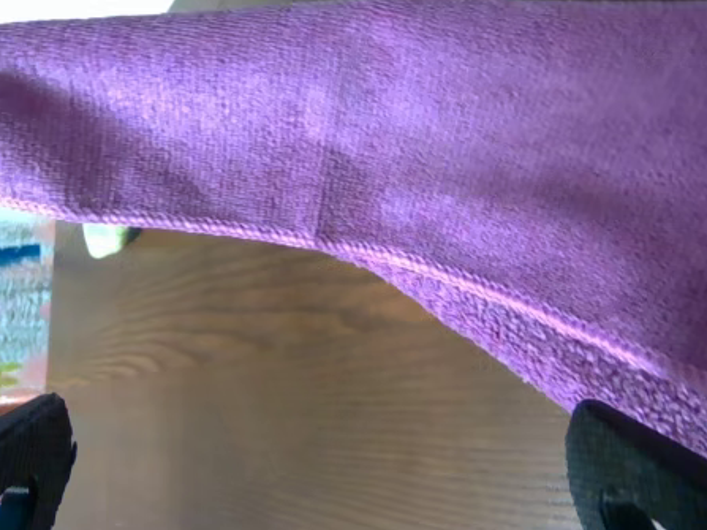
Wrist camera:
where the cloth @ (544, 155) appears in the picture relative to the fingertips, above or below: Above.
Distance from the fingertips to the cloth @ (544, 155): 86 millimetres.
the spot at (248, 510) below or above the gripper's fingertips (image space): Below.
